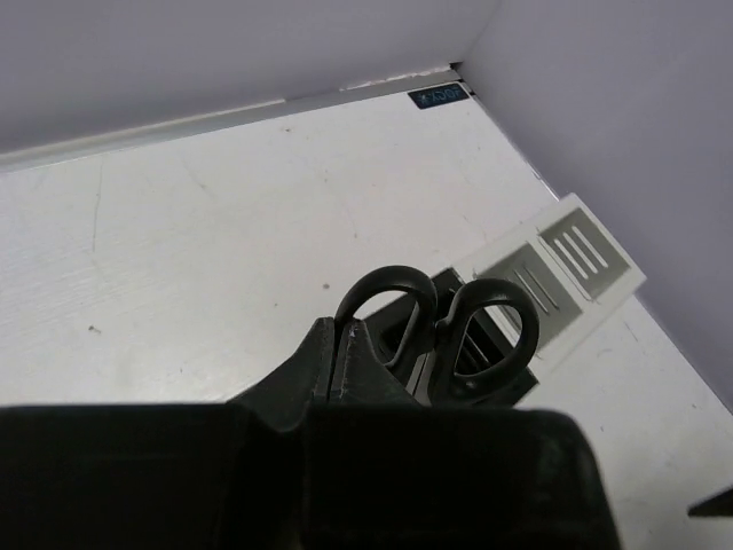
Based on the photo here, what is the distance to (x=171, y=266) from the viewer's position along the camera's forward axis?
408 millimetres

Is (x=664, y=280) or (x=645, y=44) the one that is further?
(x=664, y=280)

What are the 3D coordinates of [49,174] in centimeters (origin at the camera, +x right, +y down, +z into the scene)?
(-28.4, -9.6, 41.0)

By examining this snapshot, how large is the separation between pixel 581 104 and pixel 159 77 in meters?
0.543

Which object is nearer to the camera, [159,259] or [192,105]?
[159,259]

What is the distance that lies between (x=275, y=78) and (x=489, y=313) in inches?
15.32

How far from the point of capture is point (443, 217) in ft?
1.808

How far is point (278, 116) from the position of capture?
0.538 m

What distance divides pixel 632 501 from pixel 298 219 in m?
0.450

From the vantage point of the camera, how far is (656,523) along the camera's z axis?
1.485 feet

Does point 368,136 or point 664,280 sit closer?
point 368,136

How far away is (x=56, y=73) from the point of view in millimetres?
385

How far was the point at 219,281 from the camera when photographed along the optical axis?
16.41 inches

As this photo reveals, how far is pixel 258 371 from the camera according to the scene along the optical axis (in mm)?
391

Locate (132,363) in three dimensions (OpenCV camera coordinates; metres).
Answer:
(-0.182, 0.068, 0.360)

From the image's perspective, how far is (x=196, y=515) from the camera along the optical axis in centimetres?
3.0

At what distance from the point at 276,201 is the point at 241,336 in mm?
157

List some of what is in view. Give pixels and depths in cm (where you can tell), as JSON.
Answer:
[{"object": "scissors", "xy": [441, 327], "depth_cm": 14.7}, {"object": "white cups", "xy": [561, 254]}]
